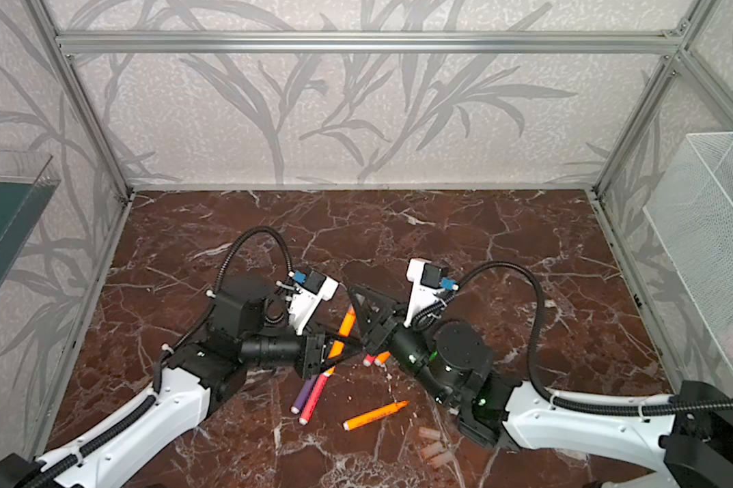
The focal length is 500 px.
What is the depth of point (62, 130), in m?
1.026
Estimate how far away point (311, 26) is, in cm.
96.5
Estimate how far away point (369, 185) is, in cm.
127.2
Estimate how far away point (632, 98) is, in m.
1.094
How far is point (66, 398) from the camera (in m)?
0.902
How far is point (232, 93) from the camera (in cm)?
107.9
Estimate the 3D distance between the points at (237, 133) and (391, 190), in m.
0.396
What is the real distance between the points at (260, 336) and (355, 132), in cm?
62.2
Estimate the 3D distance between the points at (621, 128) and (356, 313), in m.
0.834
